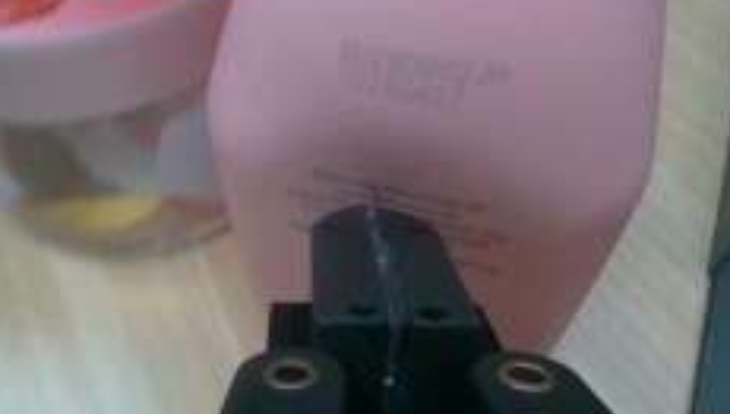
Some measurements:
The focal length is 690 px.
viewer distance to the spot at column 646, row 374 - 16 cm
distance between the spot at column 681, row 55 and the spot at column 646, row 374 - 11 cm
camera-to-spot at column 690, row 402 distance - 15 cm
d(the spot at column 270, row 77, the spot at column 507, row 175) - 4 cm
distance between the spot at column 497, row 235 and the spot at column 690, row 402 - 8 cm
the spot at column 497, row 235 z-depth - 10 cm
